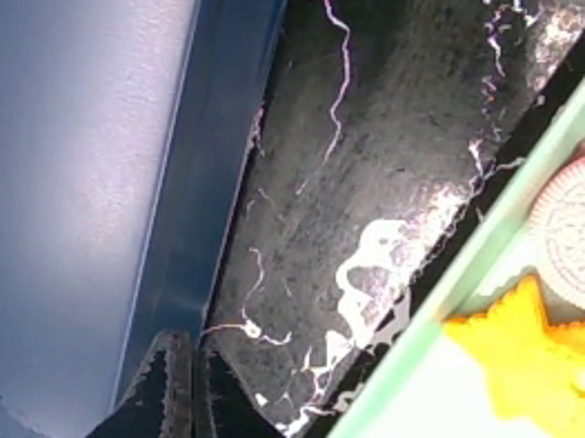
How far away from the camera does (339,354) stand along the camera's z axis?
0.902ft

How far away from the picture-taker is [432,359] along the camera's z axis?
26.0 centimetres

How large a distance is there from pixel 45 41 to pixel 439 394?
0.158m

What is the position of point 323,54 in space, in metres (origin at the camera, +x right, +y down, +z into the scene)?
(0.008, -0.046, 0.246)

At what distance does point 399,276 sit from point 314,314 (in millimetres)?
29

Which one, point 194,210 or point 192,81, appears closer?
point 192,81

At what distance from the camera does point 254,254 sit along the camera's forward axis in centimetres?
27.0

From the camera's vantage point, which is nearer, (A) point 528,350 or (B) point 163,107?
(B) point 163,107

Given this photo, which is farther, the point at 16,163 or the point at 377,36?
the point at 377,36

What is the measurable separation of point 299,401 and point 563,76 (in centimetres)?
12.7

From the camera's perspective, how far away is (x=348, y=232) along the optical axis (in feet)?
0.858

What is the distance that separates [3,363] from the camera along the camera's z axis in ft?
0.661

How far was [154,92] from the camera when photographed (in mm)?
172

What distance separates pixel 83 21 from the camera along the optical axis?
0.169m

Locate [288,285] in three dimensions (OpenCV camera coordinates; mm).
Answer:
(-2, 21, 271)

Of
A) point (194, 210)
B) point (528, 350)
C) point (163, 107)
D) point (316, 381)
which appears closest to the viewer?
point (163, 107)

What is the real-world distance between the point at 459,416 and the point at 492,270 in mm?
50

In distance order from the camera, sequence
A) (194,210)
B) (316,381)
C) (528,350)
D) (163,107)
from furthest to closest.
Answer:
(316,381) → (528,350) → (194,210) → (163,107)

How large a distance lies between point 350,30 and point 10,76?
0.102 meters

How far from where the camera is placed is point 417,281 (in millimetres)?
262

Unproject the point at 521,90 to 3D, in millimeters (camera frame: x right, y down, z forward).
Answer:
(60, -34, 238)

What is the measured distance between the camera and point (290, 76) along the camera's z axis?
25.0 centimetres

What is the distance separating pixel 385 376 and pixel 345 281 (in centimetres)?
3.1
